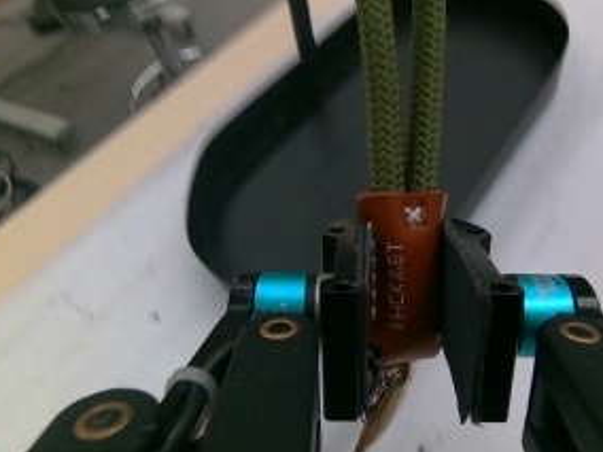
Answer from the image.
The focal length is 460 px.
1. What is the depth value of the spot at column 493, row 211?
249 millimetres.
2. The spot at column 7, row 357 or the spot at column 66, row 245: which one is nearer the camera?
The spot at column 7, row 357.
3. The spot at column 149, row 406 and the spot at column 94, row 130: which one is nearer to the camera?
The spot at column 149, row 406.
4. How far off is the spot at column 281, row 107 from whoever took this picture?
317 millimetres.
5. Can you tell how far the spot at column 230, row 423 is from the camera?
52 millimetres.
